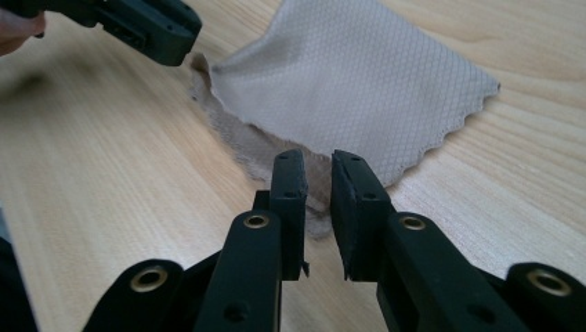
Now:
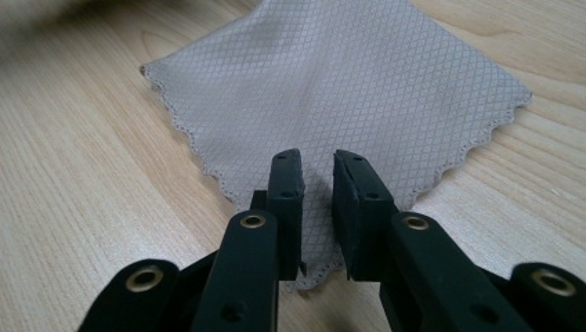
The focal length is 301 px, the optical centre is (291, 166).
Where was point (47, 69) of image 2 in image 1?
[111, 83]
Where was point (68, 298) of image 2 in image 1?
[133, 251]
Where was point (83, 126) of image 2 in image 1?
[140, 126]
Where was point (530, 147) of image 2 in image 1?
[503, 131]
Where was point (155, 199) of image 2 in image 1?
[197, 179]
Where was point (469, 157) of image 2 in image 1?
[446, 139]
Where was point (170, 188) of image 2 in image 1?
[208, 171]
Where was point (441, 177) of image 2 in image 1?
[423, 155]
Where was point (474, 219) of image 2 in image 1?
[452, 189]
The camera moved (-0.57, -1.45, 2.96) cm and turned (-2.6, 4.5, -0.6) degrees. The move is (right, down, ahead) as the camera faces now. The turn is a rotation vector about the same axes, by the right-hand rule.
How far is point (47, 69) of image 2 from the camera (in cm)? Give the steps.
Same point in image 1: (111, 83)
Lens distortion: small
Corrected for the turn = (111, 83) rotated by (2.6, -4.5, 0.6) degrees = (75, 61)
Shift in x = 75 - 47 = 28 px
Pixels from centre = 75 - 291 = -216 px
Depth = (focal length × move right - pixels from centre × move ahead) / shift = (301 × (-0.57) - (-216) × 2.96) / 28 = (-171.57 - (-639.36)) / 28 = 467.79 / 28 = 16.7 cm
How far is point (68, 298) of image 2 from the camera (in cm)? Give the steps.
Same point in image 1: (133, 251)
Lens distortion: small
Corrected for the turn = (133, 251) rotated by (2.6, -4.5, 0.6) degrees = (103, 238)
Shift in y = 238 - 298 = -60 px
Pixels from centre = 238 - 166 = 72 px
Depth = (focal length × move down - pixels from centre × move ahead) / shift = (301 × (-1.45) - 72 × 2.96) / (-60) = (-436.45 - 213.12) / (-60) = -649.57 / (-60) = 10.8 cm
